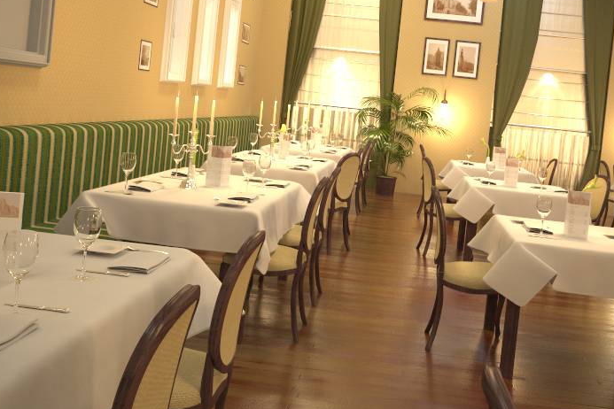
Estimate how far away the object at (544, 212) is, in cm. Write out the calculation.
Edge pixels: (545, 194), (541, 235)
Real size ≈ 24.2 cm
Size in pixels = √((545 - 541)² + (235 - 194)²) = 41 px
Focal length ≈ 790 px
Distance = focal length · real size / size in pixels = 790 · 24.2 / 41 = 466.3 cm
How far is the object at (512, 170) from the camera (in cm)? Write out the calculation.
Edge pixels: (513, 157), (509, 187)
Real size ≈ 29.1 cm
Size in pixels = √((513 - 509)² + (187 - 157)²) = 30 px
Distance = focal length · real size / size in pixels = 790 · 29.1 / 30 = 766.3 cm
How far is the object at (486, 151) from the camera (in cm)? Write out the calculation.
Edge pixels: (483, 138), (487, 160)
Real size ≈ 30.0 cm
Size in pixels = √((487 - 483)² + (160 - 138)²) = 22 px
Distance = focal length · real size / size in pixels = 790 · 30.0 / 22 = 1077.3 cm
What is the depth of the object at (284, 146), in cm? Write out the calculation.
Edge pixels: (285, 132), (284, 159)
Real size ≈ 27.9 cm
Size in pixels = √((285 - 284)² + (159 - 132)²) = 27 px
Distance = focal length · real size / size in pixels = 790 · 27.9 / 27 = 816.3 cm
